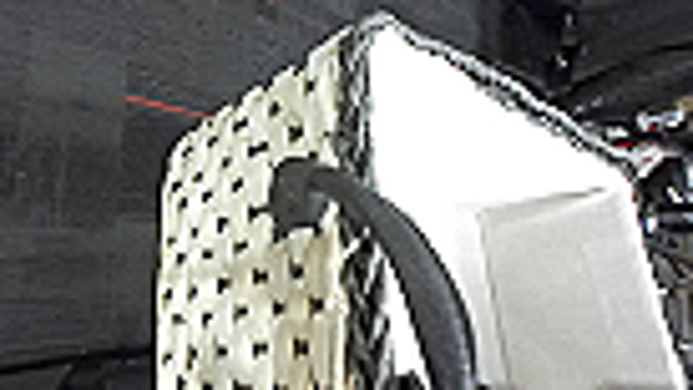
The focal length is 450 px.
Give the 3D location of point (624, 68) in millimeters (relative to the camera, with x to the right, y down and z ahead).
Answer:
(848, -386, 1387)

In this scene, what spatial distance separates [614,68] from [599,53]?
0.235 ft

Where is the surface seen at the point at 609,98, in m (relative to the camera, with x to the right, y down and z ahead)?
(0.844, -0.308, 1.459)

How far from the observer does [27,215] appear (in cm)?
72.8

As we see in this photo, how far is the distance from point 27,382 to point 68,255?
267 millimetres

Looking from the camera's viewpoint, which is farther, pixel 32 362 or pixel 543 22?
pixel 543 22

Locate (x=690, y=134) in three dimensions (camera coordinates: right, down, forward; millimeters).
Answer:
(1124, -198, 1484)

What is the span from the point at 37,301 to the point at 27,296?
0.057 ft

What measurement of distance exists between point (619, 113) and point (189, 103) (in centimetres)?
136.7

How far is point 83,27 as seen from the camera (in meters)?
0.815

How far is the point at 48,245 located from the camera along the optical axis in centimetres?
74.4

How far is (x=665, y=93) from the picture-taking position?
137.8cm

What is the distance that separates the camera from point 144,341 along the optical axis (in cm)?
84.2

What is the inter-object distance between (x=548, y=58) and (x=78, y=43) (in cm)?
204.2

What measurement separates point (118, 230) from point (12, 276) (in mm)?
175

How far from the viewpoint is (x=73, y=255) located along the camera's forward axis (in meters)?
0.770

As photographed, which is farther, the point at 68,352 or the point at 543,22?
the point at 543,22

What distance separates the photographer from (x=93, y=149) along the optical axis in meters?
0.809

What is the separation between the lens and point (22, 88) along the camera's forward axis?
2.424 ft

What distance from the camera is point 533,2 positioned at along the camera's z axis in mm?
2098
